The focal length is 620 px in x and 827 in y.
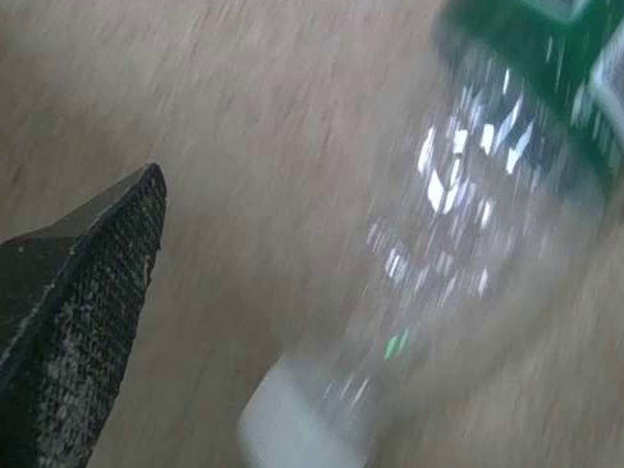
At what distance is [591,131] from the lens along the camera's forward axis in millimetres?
154

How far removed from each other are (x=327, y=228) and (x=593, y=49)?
0.096 m

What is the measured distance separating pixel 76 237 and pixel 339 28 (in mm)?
137

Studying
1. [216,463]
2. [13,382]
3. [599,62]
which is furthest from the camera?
[216,463]

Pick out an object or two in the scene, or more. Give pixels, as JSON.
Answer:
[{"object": "clear bottle", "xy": [509, 141]}]

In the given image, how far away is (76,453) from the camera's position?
96 mm

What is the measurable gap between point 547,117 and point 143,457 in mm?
152

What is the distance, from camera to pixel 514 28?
0.158 meters

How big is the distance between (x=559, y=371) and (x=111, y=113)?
16.8cm

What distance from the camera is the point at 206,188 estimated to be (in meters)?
0.221

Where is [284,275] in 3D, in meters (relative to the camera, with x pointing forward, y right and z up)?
(0.212, -0.009, -0.010)

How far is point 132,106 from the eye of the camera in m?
0.231

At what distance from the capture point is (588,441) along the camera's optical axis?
0.599 ft

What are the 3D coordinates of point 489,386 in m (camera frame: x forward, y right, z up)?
(0.190, 0.055, -0.035)

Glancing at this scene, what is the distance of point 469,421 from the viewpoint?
19.1 centimetres

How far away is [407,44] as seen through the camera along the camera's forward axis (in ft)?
0.691

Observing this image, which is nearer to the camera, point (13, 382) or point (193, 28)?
point (13, 382)

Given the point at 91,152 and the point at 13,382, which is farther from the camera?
the point at 91,152
